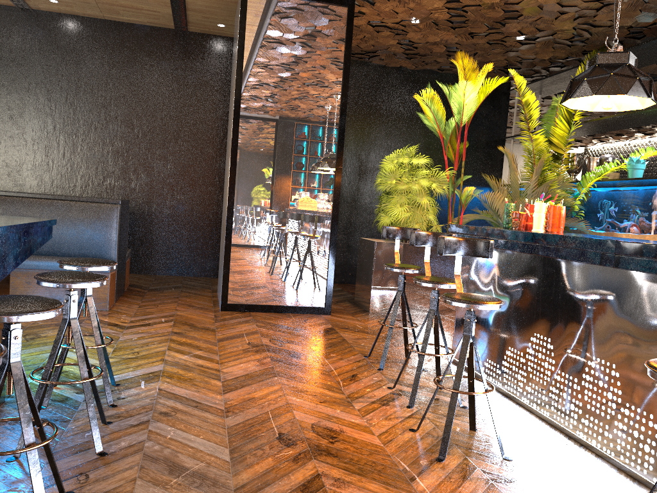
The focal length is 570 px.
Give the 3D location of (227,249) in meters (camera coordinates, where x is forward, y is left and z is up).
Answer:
(6.24, 1.11, -0.03)

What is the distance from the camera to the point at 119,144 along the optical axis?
8511mm

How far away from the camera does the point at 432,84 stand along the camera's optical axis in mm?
9501

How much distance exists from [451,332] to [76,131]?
6098 mm

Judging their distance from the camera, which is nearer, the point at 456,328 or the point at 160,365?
the point at 160,365

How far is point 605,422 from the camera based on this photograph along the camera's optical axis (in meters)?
3.03

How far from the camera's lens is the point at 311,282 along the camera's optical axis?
21.3 feet

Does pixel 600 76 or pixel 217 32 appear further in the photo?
pixel 217 32

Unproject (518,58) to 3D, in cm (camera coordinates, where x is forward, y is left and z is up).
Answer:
(833, -278, 276)

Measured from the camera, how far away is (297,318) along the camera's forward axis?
6.19m

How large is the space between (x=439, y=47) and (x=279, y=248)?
3.97m

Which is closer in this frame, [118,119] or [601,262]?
[601,262]

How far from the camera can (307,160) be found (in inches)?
251

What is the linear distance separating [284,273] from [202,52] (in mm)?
4197

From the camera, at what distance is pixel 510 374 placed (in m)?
3.96

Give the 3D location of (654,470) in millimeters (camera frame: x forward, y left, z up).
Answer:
(2696, -1543, -1063)

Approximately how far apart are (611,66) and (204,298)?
199 inches

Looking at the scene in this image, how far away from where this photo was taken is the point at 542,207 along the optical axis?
3.98m

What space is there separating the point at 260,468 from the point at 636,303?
2.02 m

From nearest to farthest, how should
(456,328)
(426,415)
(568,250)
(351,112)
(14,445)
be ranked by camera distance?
(14,445), (568,250), (426,415), (456,328), (351,112)

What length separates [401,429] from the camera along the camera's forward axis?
127 inches

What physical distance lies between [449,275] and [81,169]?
5548 mm

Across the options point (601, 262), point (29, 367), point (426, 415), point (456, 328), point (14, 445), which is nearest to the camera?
point (14, 445)
